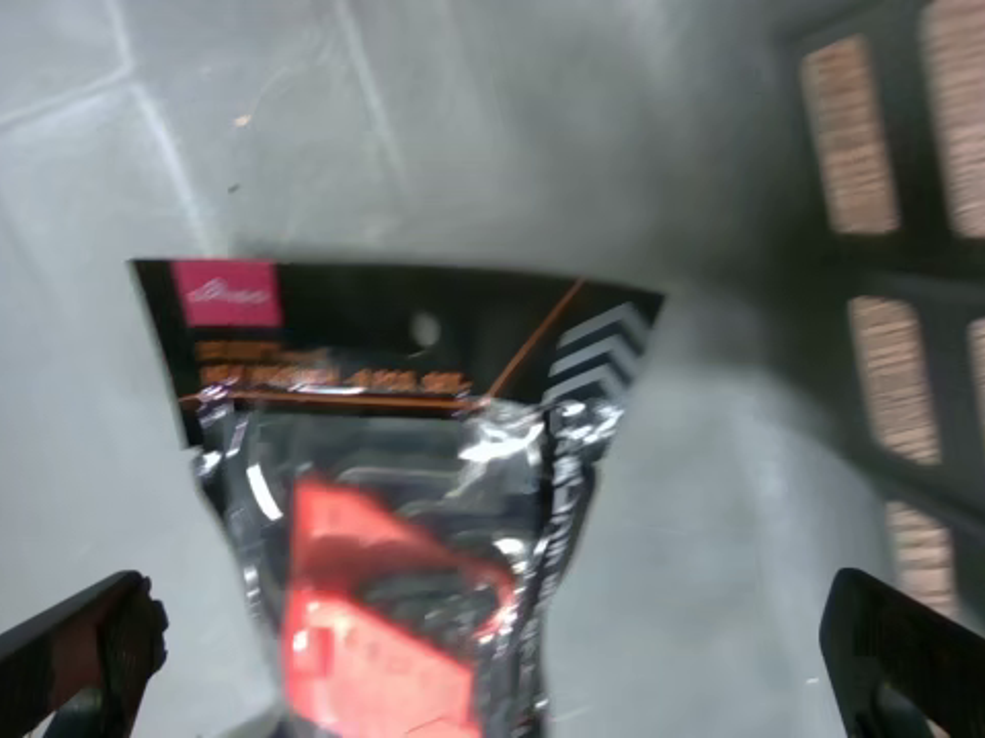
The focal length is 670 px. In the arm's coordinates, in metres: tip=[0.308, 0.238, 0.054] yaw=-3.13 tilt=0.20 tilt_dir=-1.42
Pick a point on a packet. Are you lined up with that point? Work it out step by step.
Packet: at (401, 392)
Spot straight below the gripper: (491, 516)
Gap right in the image: about -0.016 m
Gap up in the image: about 0.023 m
Image right, in the arm's axes = (cos(yaw), sin(yaw)) = (cos(-3.13), sin(-3.13)) = (-1.000, -0.012)
Image up, in the arm's axes = (-sin(yaw), cos(yaw)) = (0.012, -1.000)
Move = gap right * image right + gap up * image up = -0.016 * (-1.000, -0.012) + 0.023 * (0.012, -1.000) = (0.016, -0.023) m
New position = tip + move = (0.308, 0.238) + (0.016, -0.023) = (0.324, 0.215) m
Length of the move = sqrt(0.016^2 + (-0.023)^2) = 0.028 m
Lined up (within 0.02 m)? 0.028 >= 0.02, so no
